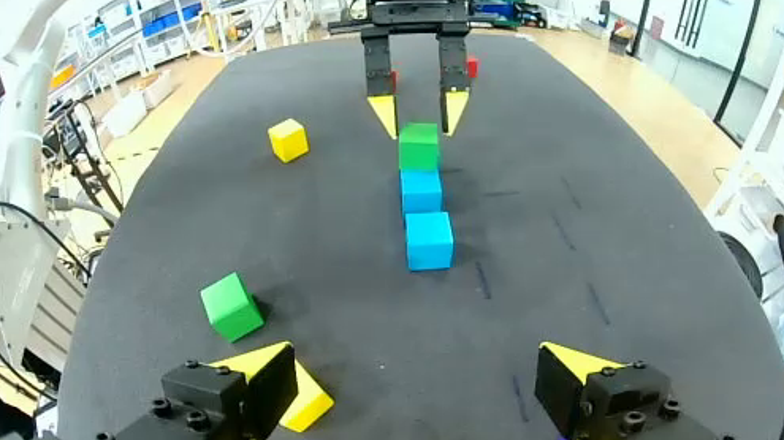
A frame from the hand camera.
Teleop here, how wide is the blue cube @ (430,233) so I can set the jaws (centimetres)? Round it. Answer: 3 centimetres.
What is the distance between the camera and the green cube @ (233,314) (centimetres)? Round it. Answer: 18 centimetres.
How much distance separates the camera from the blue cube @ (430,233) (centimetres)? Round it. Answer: 23 centimetres.
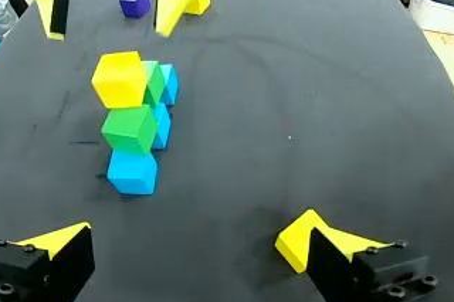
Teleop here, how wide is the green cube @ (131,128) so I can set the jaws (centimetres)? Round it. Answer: 4 centimetres.
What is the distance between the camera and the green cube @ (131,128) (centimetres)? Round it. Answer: 21 centimetres.
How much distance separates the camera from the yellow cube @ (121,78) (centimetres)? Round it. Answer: 20 centimetres.
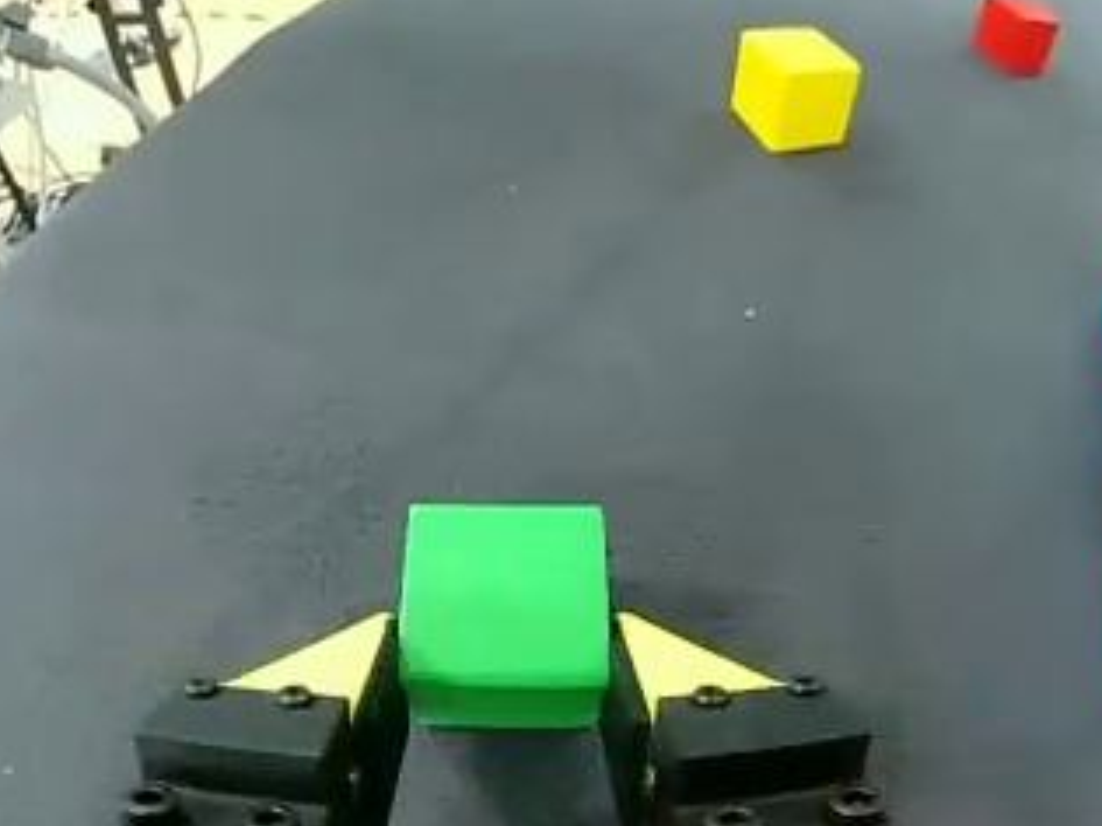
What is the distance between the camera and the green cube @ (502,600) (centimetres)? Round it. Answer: 10 centimetres.
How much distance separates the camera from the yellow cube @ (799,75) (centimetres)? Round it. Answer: 20 centimetres.
